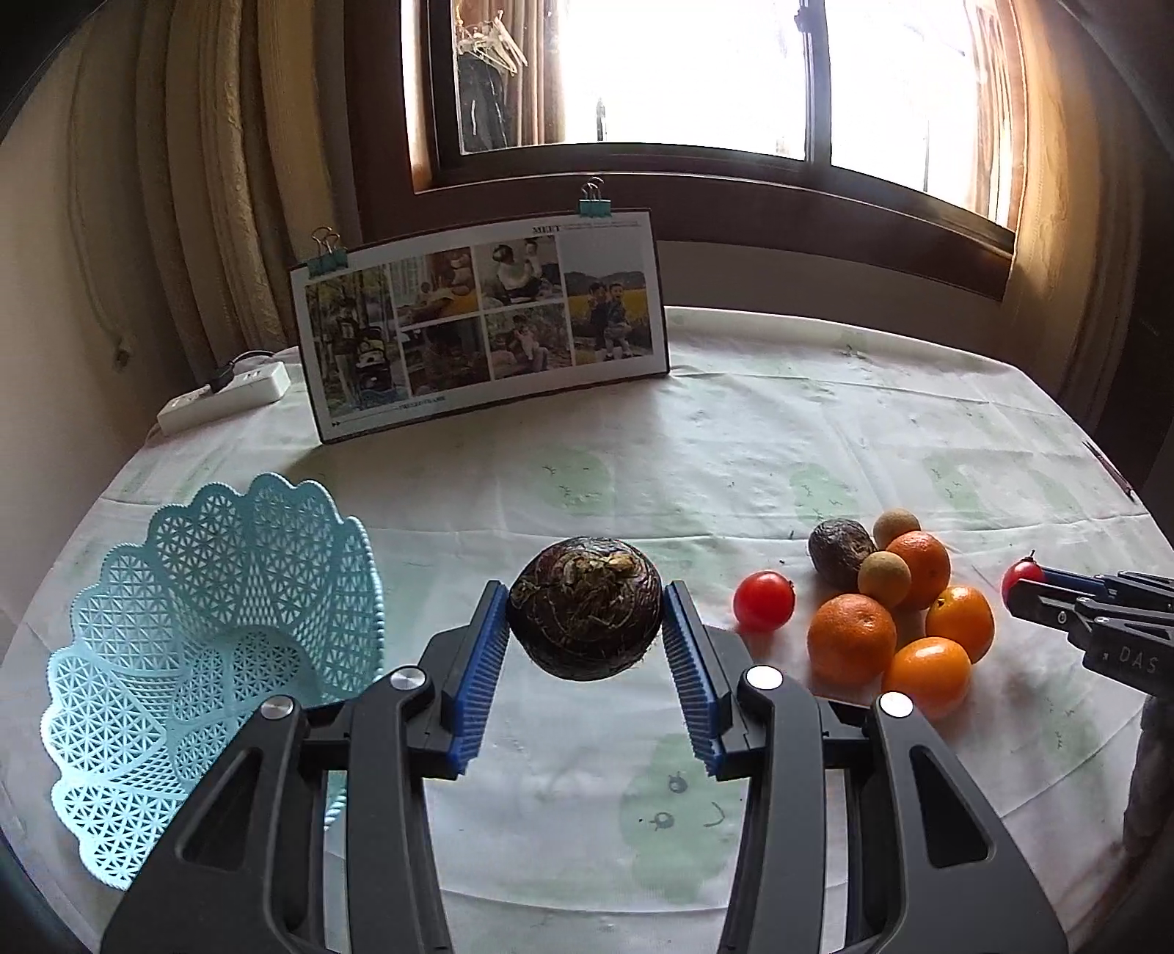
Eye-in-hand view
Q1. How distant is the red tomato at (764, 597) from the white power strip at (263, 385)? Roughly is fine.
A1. ~48 cm

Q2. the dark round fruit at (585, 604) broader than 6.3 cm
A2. no

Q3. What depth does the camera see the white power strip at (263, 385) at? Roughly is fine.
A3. ~38 cm

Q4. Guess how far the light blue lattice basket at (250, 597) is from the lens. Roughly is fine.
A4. ~19 cm

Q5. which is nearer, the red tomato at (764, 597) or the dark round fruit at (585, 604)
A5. the dark round fruit

